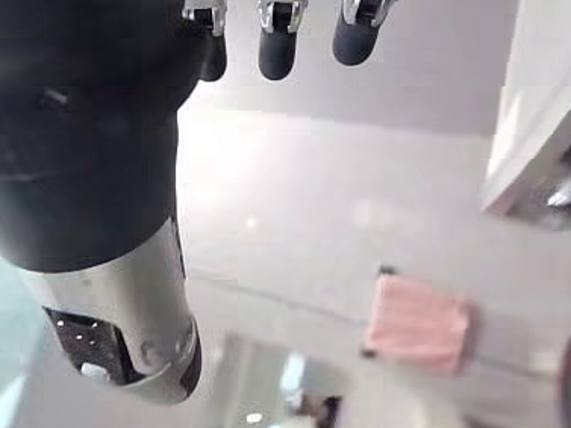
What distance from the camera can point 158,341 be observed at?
11.5 centimetres

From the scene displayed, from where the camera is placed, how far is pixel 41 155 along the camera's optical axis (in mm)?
59

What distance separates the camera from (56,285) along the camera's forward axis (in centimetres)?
9.0

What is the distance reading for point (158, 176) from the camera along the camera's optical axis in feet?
0.263

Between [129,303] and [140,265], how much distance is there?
0.012 metres

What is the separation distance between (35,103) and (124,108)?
0.037 feet

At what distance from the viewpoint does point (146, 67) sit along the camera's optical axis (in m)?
0.056

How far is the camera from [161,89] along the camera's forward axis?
0.199 feet

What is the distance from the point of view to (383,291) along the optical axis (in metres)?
1.521

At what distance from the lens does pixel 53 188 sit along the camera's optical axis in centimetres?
6.7

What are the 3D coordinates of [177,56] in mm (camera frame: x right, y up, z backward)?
(-15, 21, -60)

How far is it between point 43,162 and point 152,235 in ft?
0.109

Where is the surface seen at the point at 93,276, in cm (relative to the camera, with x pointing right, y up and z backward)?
(-3.9, -1.3, -9.0)

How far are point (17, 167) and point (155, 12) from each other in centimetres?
2.9

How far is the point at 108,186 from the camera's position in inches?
2.75

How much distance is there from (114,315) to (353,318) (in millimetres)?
1483

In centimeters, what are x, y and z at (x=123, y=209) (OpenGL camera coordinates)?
(-2.8, 0.1, -7.7)
